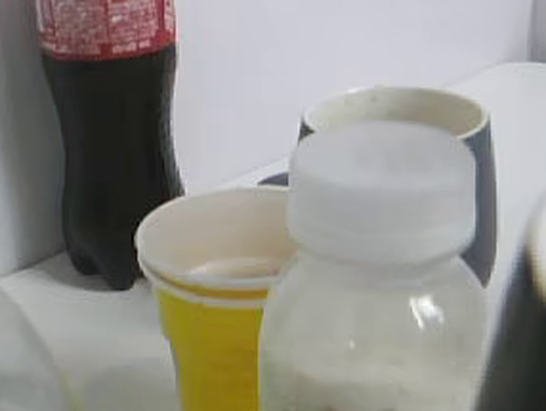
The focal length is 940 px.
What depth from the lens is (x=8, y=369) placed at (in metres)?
0.15

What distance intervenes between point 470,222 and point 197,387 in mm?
128

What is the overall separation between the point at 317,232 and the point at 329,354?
27mm

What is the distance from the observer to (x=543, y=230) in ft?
0.31

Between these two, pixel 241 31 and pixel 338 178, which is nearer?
pixel 338 178

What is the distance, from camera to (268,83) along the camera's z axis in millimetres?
560

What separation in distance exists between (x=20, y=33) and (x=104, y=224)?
0.308 ft

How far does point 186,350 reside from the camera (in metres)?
0.29

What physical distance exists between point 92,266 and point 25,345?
28.4cm

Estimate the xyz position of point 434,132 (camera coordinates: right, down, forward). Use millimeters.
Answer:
(35, -16, 212)

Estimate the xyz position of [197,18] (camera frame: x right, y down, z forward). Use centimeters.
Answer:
(-4.0, -10.0, 50.4)

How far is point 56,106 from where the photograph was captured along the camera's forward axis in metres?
0.42

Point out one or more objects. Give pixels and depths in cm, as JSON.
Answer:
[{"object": "cola bottle", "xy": [104, 65], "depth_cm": 39.6}]

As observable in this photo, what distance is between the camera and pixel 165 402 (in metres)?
0.35

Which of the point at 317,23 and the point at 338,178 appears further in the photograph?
the point at 317,23

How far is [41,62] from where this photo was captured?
0.43 m

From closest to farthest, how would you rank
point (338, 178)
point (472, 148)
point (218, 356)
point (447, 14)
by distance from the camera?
point (338, 178) < point (218, 356) < point (472, 148) < point (447, 14)

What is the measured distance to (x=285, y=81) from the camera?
1.874 ft
